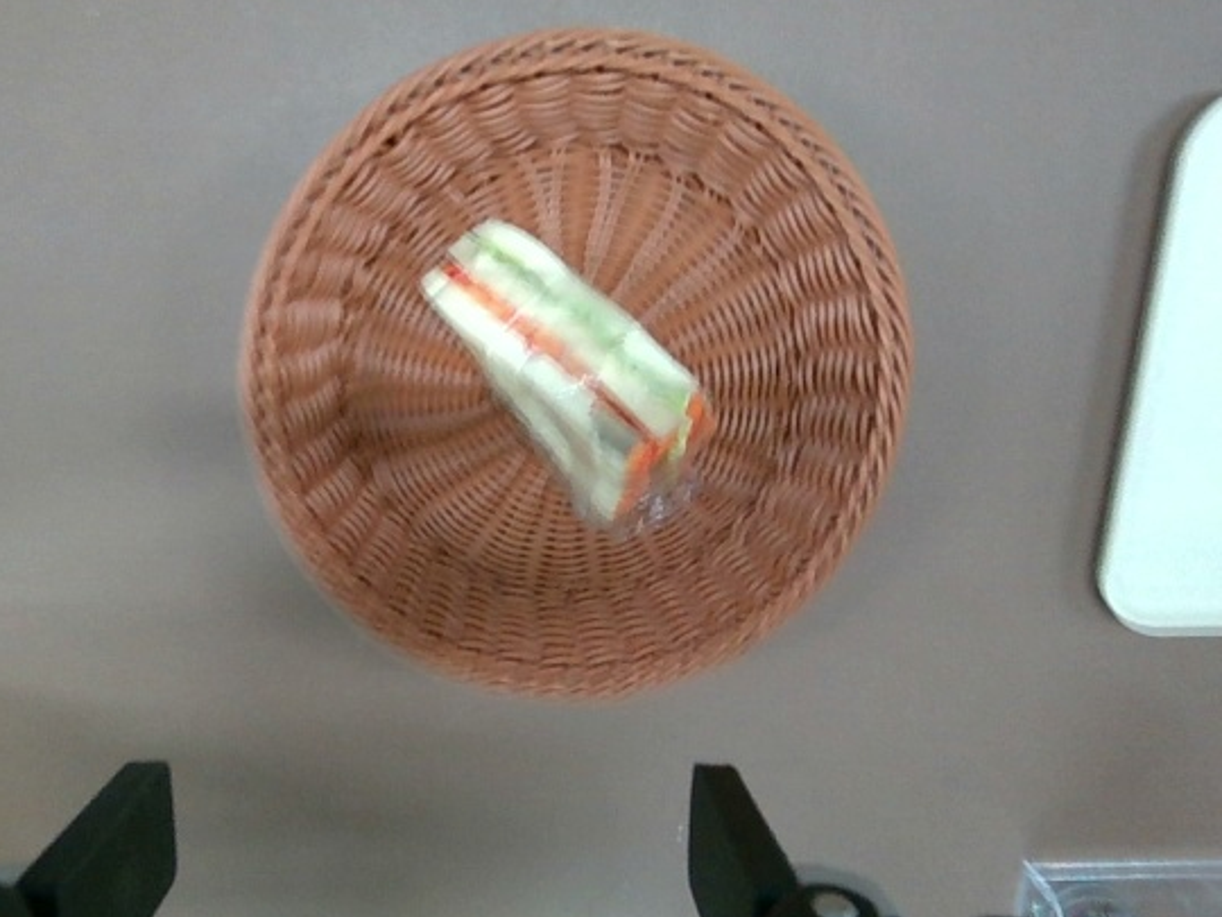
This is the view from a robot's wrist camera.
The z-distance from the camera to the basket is 42.1 cm.
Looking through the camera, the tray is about 44.0 cm away.
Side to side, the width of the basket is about 28.6 cm.
